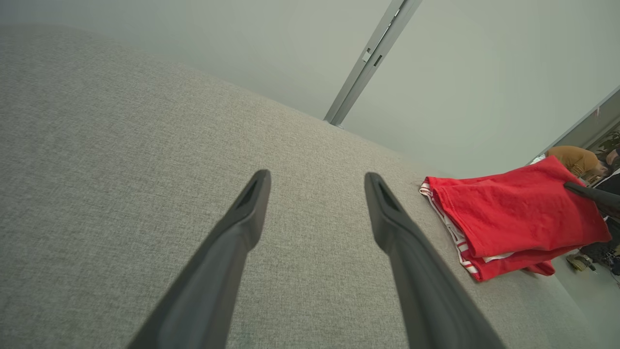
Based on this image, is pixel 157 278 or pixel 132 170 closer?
pixel 157 278

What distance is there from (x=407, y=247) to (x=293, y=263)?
0.473ft

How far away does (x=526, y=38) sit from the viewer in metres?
0.67

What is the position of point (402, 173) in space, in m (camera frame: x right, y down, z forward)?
(0.167, 0.004, 0.425)

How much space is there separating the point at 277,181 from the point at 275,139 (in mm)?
80

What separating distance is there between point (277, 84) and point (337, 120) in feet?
0.78

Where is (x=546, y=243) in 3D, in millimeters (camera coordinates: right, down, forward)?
(326, 97, 313)

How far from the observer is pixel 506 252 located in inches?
12.82

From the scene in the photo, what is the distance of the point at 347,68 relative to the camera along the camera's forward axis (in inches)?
27.07

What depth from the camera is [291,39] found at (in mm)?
613

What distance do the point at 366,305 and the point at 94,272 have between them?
0.649 feet

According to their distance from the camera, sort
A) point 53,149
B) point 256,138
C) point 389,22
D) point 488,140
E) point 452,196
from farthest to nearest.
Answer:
1. point 488,140
2. point 389,22
3. point 452,196
4. point 256,138
5. point 53,149

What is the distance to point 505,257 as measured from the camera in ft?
1.09

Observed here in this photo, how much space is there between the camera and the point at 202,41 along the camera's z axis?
0.58m

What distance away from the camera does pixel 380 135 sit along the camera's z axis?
0.86m

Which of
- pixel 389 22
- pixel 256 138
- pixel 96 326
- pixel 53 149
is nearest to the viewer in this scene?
pixel 96 326

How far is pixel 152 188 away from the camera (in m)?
0.19

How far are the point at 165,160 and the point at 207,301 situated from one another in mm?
187

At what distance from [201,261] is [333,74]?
0.70 meters

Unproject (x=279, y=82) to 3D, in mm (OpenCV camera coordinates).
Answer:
(-80, -254, 683)

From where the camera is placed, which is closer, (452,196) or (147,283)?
(147,283)

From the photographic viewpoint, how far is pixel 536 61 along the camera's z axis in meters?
0.72

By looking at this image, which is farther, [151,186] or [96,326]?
[151,186]
